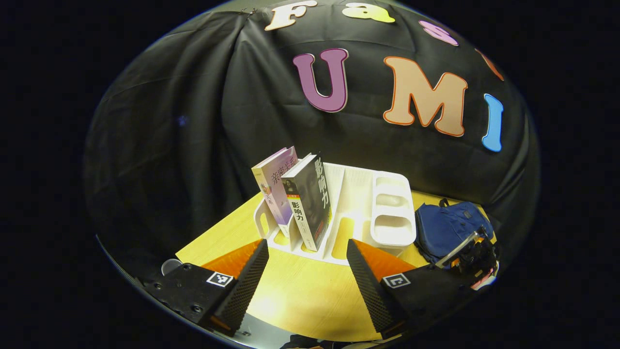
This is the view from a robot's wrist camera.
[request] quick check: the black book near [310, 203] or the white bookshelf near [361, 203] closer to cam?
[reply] the black book
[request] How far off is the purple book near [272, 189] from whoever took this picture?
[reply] approximately 13.0in
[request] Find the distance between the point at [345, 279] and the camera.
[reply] approximately 10.9in
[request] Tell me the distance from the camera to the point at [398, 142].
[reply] approximately 20.1in
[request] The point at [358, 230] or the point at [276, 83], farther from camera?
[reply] the point at [276, 83]
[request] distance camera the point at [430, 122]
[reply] approximately 15.4in
